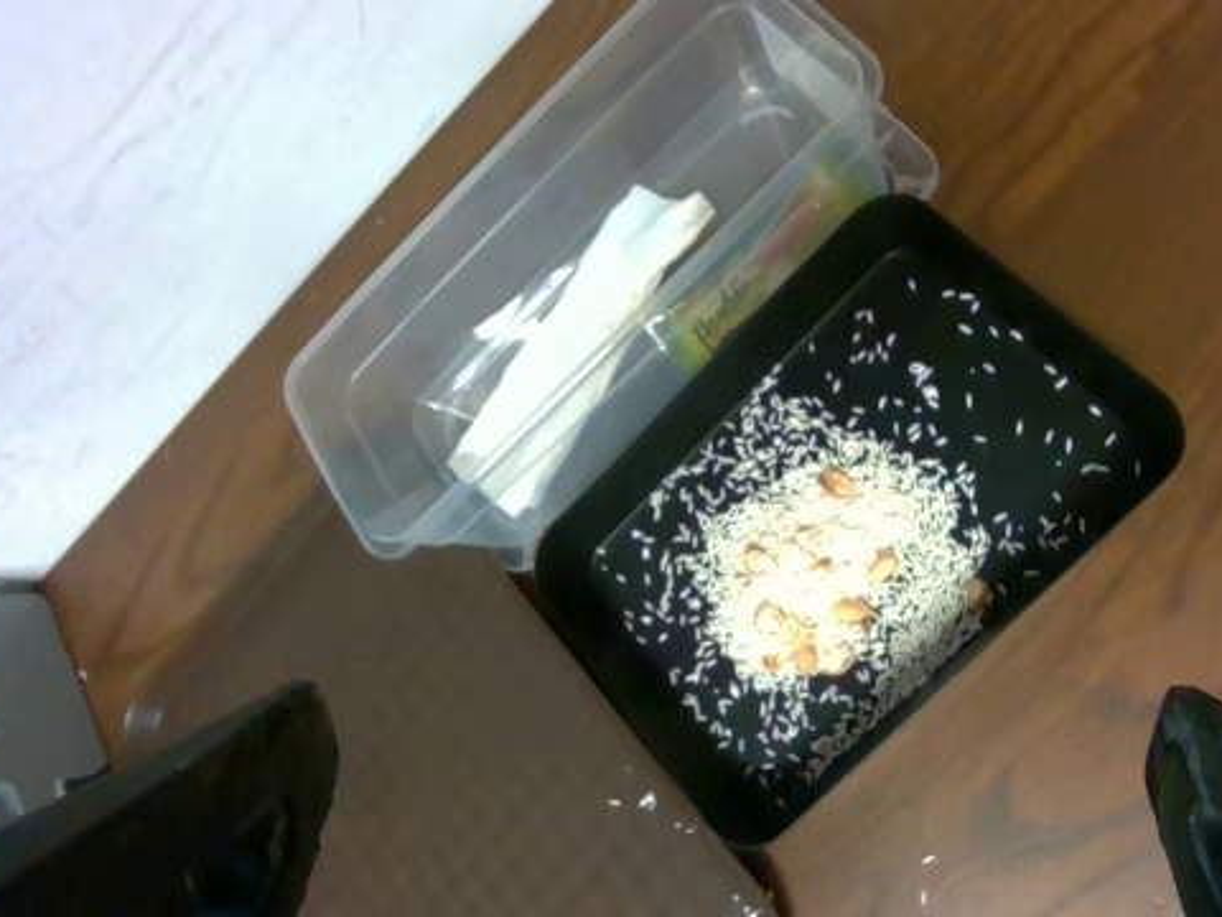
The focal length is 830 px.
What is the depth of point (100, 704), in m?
0.574
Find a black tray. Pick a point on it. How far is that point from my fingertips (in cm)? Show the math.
Where the fingertips would meet: at (728, 758), depth ≈ 9.5 cm
Black tray: at (894, 258), depth ≈ 42.8 cm
Forward = object depth - fingertip depth = 42.8 - 9.5 = 33.3 cm
Right of the fingertips ≈ 8.5 cm
Down from the fingertips ≈ -13.7 cm
Distance = √(forward² + right² + down²) = √(33.3² + 8.5² + (-13.7)²) = 37.0 cm
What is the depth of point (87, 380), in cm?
53.7
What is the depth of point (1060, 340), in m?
0.379
